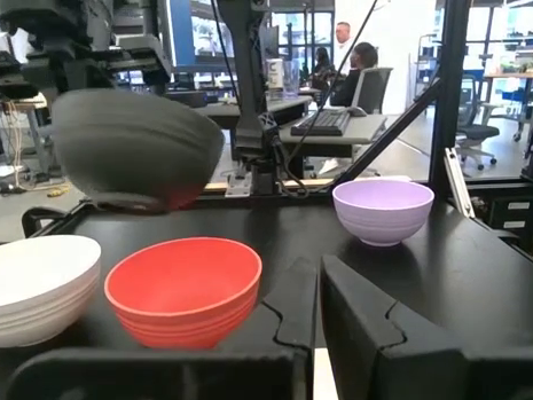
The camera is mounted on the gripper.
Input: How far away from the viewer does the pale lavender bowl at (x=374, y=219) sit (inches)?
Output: Close to 20.4in.
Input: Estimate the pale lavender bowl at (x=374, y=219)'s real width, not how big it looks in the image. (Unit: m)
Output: Just about 0.129m.
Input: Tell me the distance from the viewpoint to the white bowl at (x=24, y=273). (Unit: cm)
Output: It's roughly 42.6cm from the lens.
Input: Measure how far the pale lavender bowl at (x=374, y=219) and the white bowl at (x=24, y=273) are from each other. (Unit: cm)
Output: Around 44.0cm, point to point.
